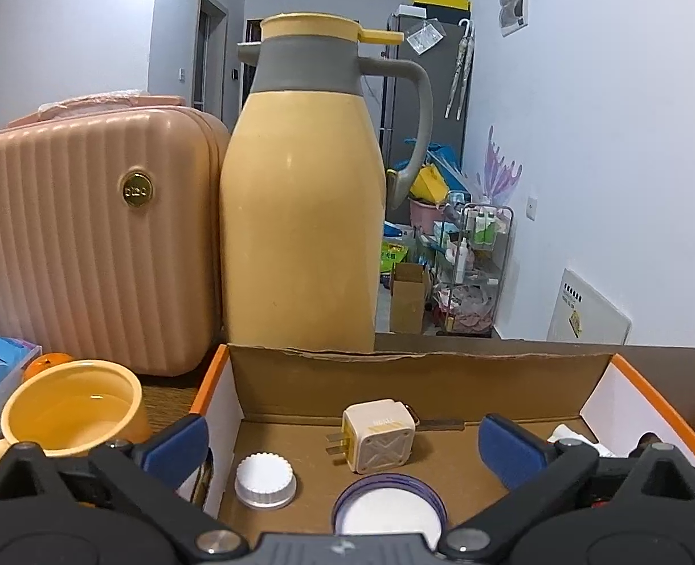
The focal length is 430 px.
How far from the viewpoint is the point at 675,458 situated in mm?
74

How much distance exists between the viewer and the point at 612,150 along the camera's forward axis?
106.9 centimetres

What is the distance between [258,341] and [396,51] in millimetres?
2722

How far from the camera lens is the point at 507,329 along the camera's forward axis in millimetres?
1840

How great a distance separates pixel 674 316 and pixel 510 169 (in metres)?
1.267

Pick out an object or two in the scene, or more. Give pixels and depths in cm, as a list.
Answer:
- pink ribbed case (72, 246): 29.4 cm
- beige plug adapter (377, 441): 26.4 cm
- yellow thermos jug (299, 188): 29.8 cm
- open cardboard box (402, 383): 31.2 cm
- yellow mug (72, 416): 23.7 cm
- white ridged cap (265, 481): 24.1 cm

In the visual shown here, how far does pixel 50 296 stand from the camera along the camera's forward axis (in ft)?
1.009

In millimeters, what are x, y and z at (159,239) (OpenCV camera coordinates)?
(-141, -34, 298)

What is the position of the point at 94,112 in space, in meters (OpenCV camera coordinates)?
(-0.228, -0.159, 0.316)

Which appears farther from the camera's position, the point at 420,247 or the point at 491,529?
the point at 420,247

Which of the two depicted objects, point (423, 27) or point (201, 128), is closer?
point (201, 128)

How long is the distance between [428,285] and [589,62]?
1.414 m

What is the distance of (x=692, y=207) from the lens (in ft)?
2.418

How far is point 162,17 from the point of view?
2107 mm

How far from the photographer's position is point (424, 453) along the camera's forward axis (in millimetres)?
295

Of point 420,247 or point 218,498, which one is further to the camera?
point 420,247

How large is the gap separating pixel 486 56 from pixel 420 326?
1661 millimetres

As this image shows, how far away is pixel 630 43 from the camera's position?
897 millimetres
